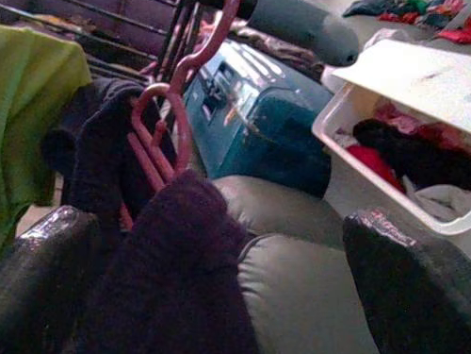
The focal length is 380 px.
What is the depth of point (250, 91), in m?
0.744
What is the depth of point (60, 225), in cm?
8.3
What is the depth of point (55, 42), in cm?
29.7
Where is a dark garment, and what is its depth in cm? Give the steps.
Pixel: (430, 165)
Opposite edges: (415, 183), (429, 142)
Size in the image = √((429 − 415)² + (183 − 142)²) = 43 px
Physical size ≈ 6.4 cm
Depth = focal length × physical size / size in the image = 380 × 6.4 / 43 = 56.6 cm
